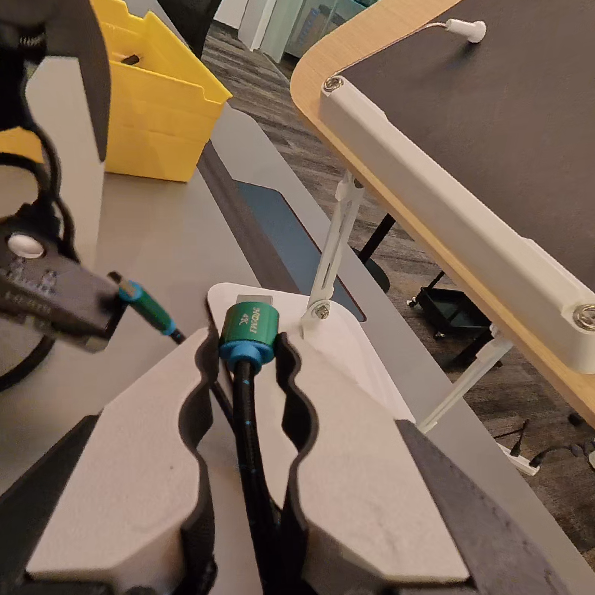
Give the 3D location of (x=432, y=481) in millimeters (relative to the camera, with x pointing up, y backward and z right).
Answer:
(-36, -77, 25)

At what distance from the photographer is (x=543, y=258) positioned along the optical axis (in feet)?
0.622

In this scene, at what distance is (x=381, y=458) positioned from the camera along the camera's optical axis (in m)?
0.082

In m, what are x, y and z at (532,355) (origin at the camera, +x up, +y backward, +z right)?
(-0.029, -0.193, 0.100)

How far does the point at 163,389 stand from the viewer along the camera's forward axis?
97 mm

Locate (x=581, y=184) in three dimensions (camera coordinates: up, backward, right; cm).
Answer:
(4.7, -22.5, 12.9)

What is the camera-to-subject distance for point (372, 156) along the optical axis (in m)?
0.256

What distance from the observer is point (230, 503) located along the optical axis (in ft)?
0.740

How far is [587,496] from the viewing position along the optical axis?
5.562ft

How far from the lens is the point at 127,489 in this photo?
0.068m

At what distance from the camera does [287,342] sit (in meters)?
0.124

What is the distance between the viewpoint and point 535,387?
2222 mm
